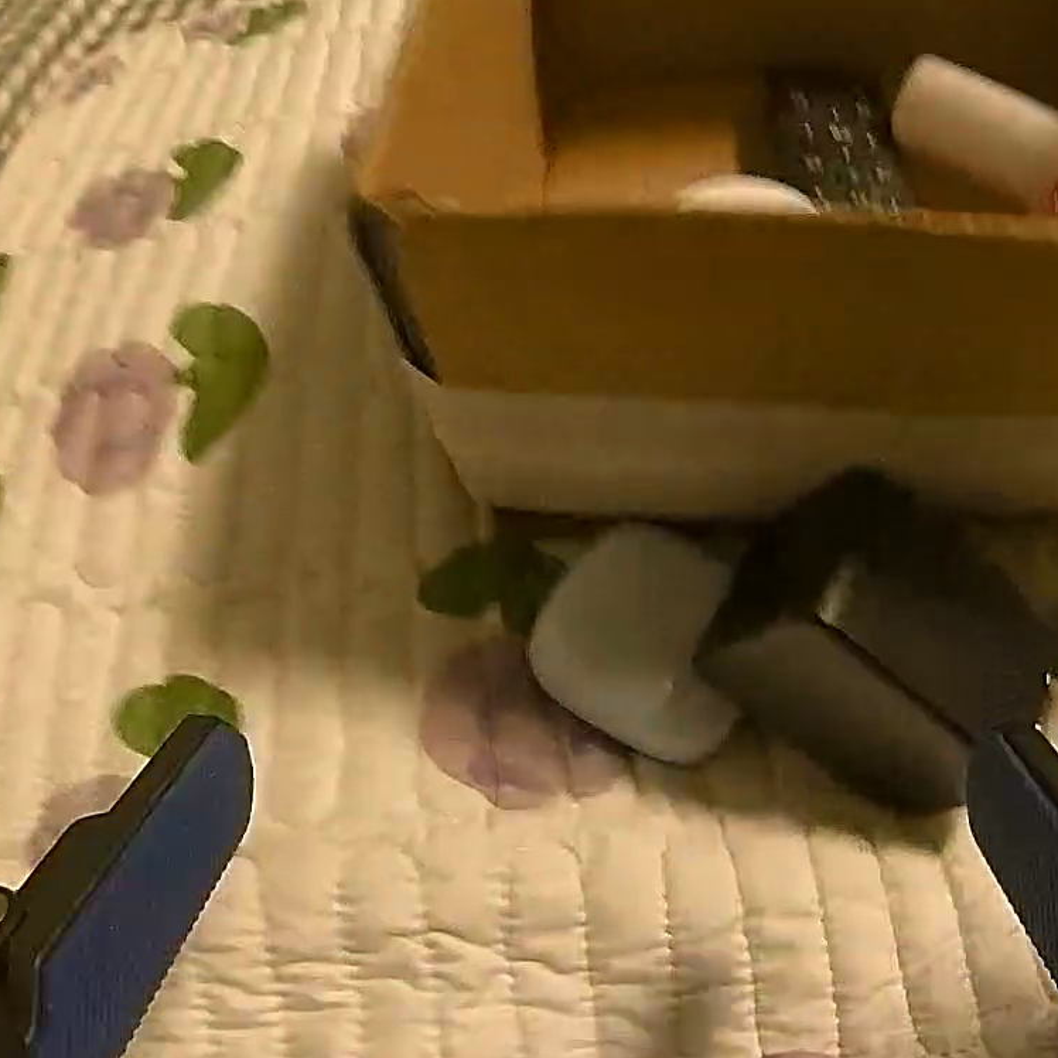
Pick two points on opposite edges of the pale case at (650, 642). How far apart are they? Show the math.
True size ≈ 4.6 cm
Edges: (601, 731), (704, 547)
Apparent size = √((704 − 601)² + (731 − 547)²) = 211 px
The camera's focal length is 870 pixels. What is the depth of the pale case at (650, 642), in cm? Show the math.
Distance from the camera = focal length × true size ÷ apparent size = 870 × 4.6 ÷ 211 = 19.0 cm
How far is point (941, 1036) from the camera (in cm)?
13.5
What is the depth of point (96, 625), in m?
0.180
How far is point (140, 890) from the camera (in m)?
0.075
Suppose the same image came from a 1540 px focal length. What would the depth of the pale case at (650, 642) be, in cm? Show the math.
Distance from the camera = focal length × true size ÷ apparent size = 1540 × 4.6 ÷ 211 = 33.6 cm
